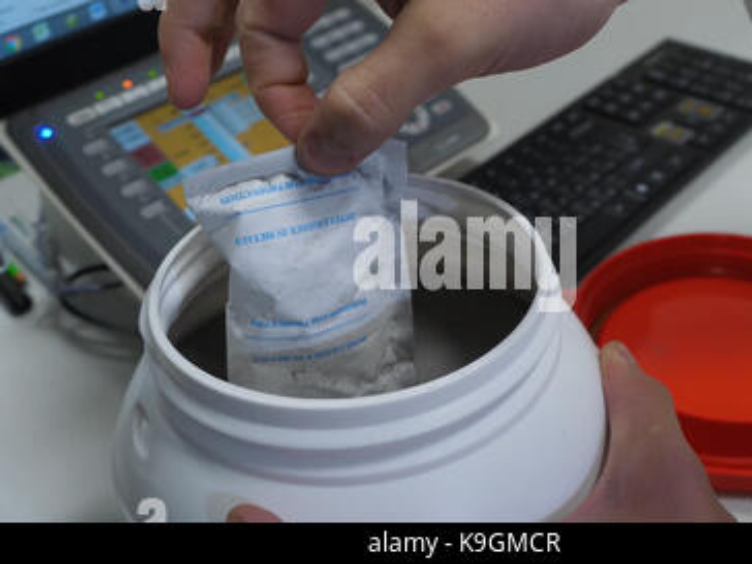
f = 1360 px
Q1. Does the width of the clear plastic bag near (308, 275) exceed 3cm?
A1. Yep

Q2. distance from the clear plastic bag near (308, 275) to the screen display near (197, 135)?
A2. 21.7cm

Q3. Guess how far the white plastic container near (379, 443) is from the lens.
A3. 38.0cm

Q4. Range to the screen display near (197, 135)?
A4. 60.9cm

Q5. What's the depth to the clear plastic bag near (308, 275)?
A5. 41.3cm

